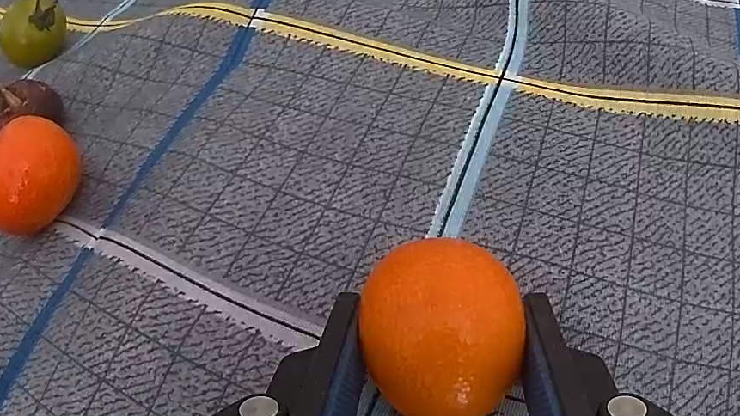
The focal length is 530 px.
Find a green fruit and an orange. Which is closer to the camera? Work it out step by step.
Green fruit: pixel (33, 28), depth: about 19.0 cm
Orange: pixel (443, 334), depth: about 9.7 cm
Compare the depths: 9.7 < 19.0
Closer to the camera: orange
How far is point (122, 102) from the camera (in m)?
0.184
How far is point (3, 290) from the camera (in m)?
0.128
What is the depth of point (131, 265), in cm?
13.7
